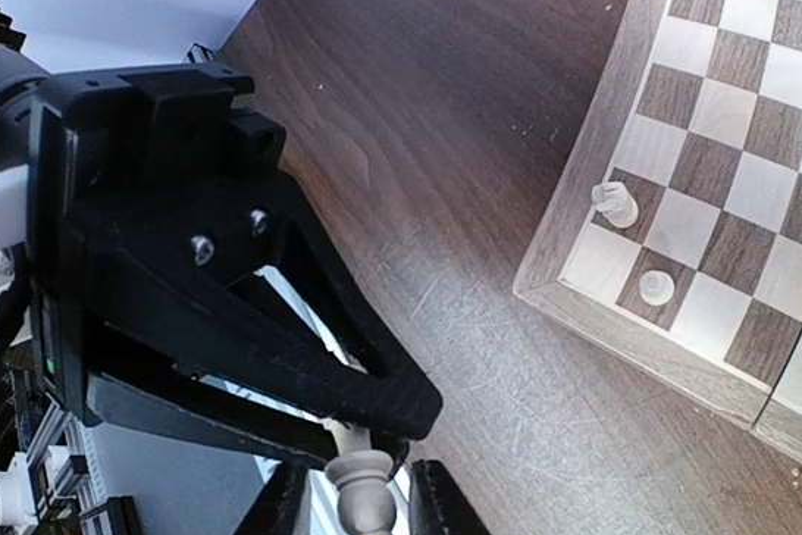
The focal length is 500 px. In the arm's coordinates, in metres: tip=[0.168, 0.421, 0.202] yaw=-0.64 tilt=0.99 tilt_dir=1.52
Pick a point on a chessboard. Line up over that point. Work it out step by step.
Chessboard: at (698, 122)
Where the gripper would land: (359, 484)
Gap right in the picture ≈ 0.085 m
Gap up in the picture ≈ 0.129 m
Picture right, in the arm's axes = (cos(yaw), sin(yaw)) = (cos(-0.64), sin(-0.64)) = (0.802, -0.597)
Picture up, in the arm's axes = (-sin(yaw), cos(yaw)) = (0.597, 0.802)
Move = gap right × picture right + gap up × picture up = 0.085 × (0.802, -0.597) + 0.129 × (0.597, 0.802) = (0.145, 0.053) m
Target = tip + move = (0.168, 0.421) + (0.145, 0.053) = (0.313, 0.474) m
Length of the move = √(0.145² + 0.053²) = 0.154 m
Lined up before the move (within 0.02 m)? 0.154 ≥ 0.02, so no
